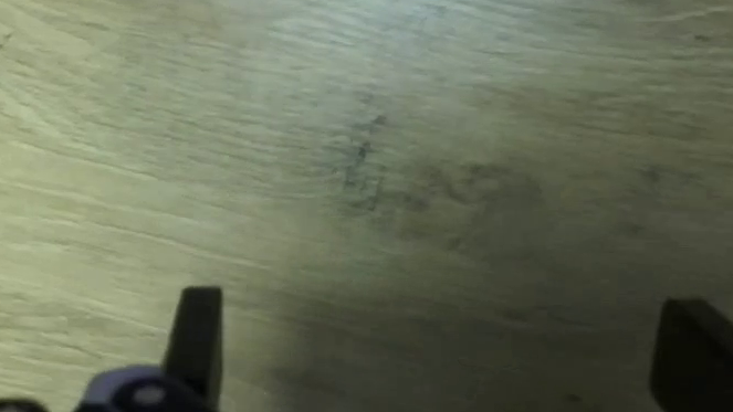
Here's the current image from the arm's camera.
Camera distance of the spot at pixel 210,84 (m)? About 0.268 meters
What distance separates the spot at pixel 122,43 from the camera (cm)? About 26.7 centimeters
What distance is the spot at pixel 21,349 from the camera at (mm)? About 292 millimeters
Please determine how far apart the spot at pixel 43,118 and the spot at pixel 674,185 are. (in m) About 0.208 meters
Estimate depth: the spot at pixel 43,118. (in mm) About 274 millimeters
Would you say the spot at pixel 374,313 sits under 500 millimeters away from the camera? Yep
